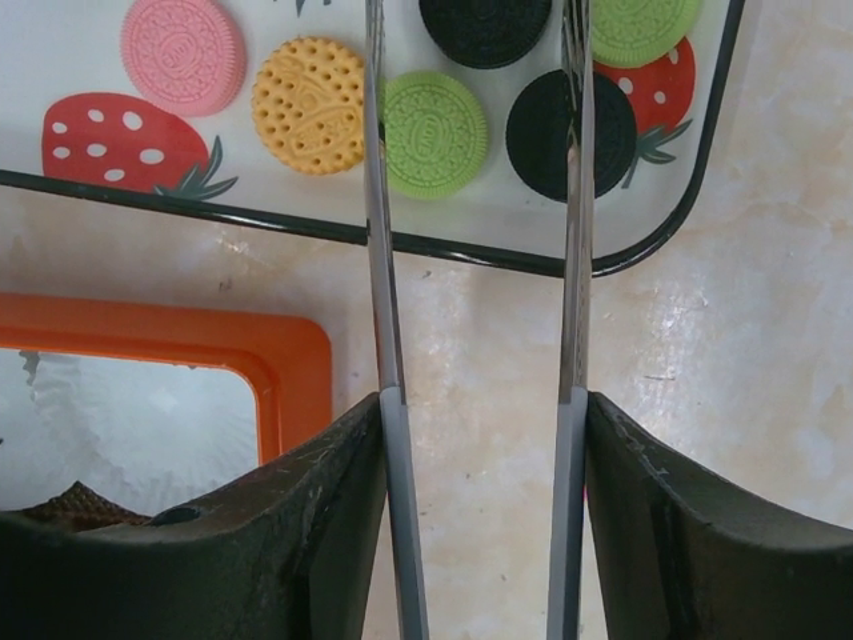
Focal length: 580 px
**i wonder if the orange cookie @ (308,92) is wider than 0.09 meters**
no

